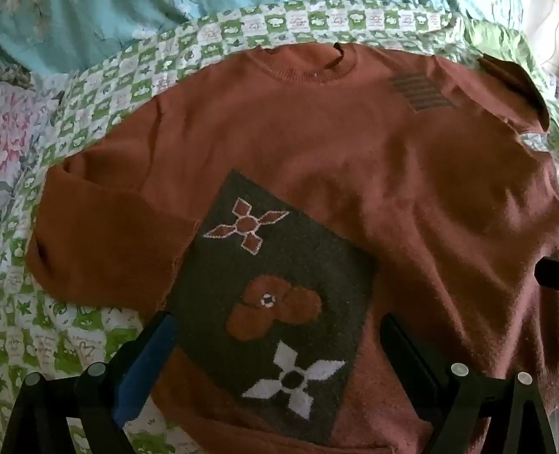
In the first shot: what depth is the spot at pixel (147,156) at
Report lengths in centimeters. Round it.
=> 27
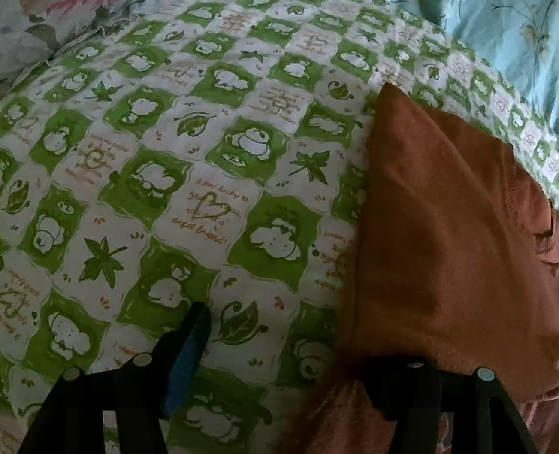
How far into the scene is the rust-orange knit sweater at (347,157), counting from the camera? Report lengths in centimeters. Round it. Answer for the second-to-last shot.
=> 26
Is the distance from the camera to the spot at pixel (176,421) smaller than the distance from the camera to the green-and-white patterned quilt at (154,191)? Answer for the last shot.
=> Yes
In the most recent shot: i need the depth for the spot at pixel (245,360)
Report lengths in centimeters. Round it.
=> 10
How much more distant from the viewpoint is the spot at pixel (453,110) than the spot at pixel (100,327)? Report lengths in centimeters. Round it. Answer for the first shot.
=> 10
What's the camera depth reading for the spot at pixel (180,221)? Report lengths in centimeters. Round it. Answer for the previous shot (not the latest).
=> 22
